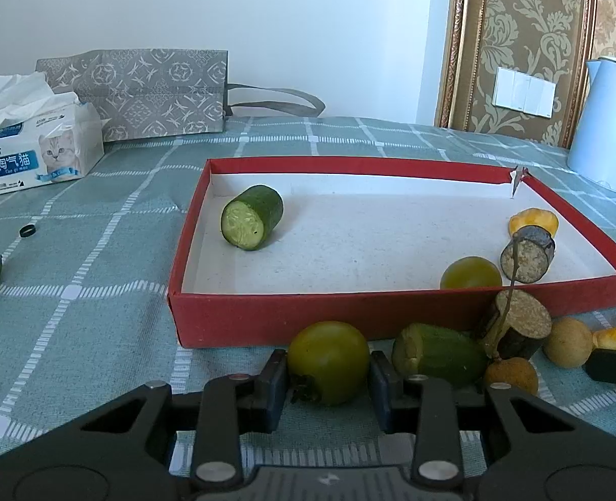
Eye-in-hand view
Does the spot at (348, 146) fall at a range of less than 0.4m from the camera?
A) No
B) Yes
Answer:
A) No
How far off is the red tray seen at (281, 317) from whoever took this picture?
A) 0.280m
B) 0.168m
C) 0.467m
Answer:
B) 0.168m
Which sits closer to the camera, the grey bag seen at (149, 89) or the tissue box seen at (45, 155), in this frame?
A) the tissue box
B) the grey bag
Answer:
A) the tissue box
